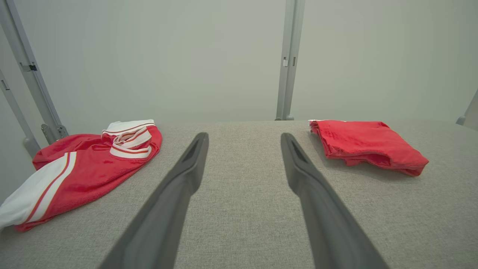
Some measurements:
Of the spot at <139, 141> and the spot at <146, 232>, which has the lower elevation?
The spot at <139, 141> is lower.
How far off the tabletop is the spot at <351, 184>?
Its height is 0.0 cm.
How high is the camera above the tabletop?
The camera is at 22.4 cm.
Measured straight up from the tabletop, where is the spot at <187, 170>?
It's 16.9 cm up.
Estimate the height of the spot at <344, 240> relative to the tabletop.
Its height is 16.8 cm.
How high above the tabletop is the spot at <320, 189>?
Its height is 16.7 cm.
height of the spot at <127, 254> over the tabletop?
Its height is 17.0 cm.
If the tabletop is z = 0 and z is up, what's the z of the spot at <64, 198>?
Its height is 2.1 cm.
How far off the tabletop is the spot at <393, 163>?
It's 3.8 cm up.
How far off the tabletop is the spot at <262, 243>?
Its height is 0.0 cm.
